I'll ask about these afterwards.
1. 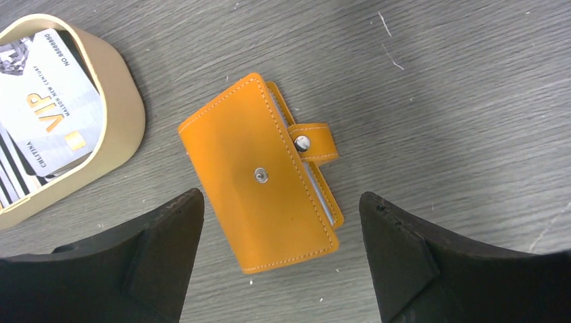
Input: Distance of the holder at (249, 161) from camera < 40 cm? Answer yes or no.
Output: Yes
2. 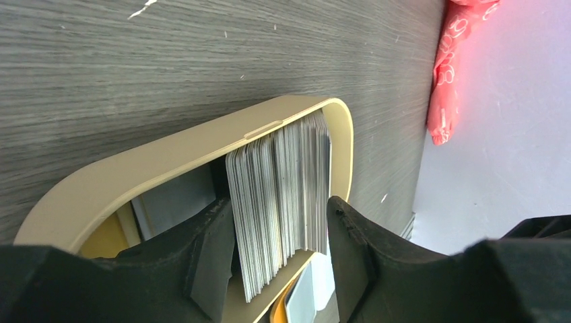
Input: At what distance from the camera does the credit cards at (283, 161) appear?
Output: The credit cards at (283, 161) lie at roughly 15.6 cm from the camera.
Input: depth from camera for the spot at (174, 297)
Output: From the lens, the spot at (174, 297) is about 6.5 cm away.
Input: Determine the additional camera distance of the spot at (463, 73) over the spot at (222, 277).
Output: In this image, the spot at (463, 73) is behind the spot at (222, 277) by roughly 52.8 cm.
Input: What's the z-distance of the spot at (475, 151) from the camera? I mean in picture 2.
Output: Measured from the camera, the spot at (475, 151) is 65.9 cm away.
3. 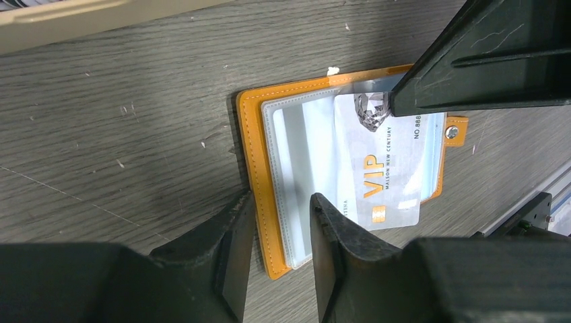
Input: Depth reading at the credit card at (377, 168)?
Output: By my estimate, the credit card at (377, 168) is 17.9 cm from the camera.
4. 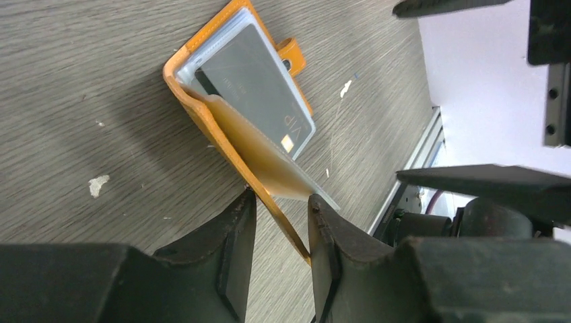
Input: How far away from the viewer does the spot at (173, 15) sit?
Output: Along the camera's viewing axis, the spot at (173, 15) is 15.4 cm out.
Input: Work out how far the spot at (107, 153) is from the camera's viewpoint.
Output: The photo places the spot at (107, 153) at a depth of 13.1 cm.
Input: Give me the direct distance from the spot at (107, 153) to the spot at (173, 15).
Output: As the crow flies, the spot at (107, 153) to the spot at (173, 15) is 8.0 cm.
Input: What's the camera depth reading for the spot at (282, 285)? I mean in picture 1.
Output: The spot at (282, 285) has a depth from the camera of 19.8 cm.
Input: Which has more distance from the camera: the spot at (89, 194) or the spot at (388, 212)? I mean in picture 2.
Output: Seen from the camera, of the spot at (388, 212) and the spot at (89, 194) the further one is the spot at (388, 212).
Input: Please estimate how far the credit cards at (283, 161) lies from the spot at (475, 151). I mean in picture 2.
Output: A string stretched from the credit cards at (283, 161) to the spot at (475, 151) would measure 66.6 cm.
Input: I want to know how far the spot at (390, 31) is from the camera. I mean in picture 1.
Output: The camera is separated from the spot at (390, 31) by 17.4 cm.
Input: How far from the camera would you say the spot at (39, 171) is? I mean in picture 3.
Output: Relative to the camera, the spot at (39, 171) sits at a depth of 10.4 cm.
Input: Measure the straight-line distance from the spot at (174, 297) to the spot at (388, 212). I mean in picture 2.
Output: The direct distance between the spot at (174, 297) and the spot at (388, 212) works out to 52.0 cm.
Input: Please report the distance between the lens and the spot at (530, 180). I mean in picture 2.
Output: Measured from the camera, the spot at (530, 180) is 61.0 cm away.
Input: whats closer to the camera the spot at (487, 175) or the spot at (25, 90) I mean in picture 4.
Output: Weighing the spot at (487, 175) against the spot at (25, 90) for camera distance, the nearer is the spot at (25, 90).
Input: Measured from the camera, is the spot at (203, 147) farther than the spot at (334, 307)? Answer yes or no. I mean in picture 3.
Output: Yes
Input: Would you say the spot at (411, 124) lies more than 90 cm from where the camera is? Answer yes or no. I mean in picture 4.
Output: No
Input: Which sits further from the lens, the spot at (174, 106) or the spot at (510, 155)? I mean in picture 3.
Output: Looking at the spot at (510, 155) and the spot at (174, 106), the one further back is the spot at (510, 155).
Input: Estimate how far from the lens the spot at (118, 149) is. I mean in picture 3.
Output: The z-distance from the camera to the spot at (118, 149) is 11.6 cm.
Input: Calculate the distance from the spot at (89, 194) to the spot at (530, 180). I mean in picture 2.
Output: The direct distance between the spot at (89, 194) and the spot at (530, 180) works out to 78.1 cm.
